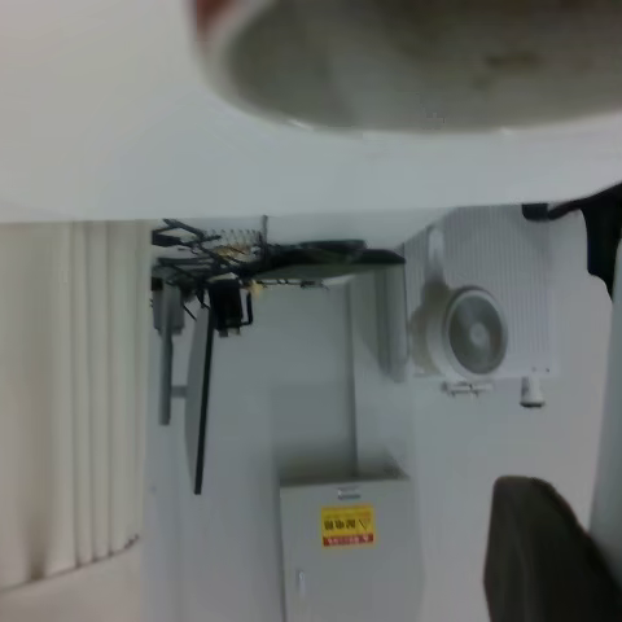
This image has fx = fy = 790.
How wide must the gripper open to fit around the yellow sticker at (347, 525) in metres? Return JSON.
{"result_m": 0.16}

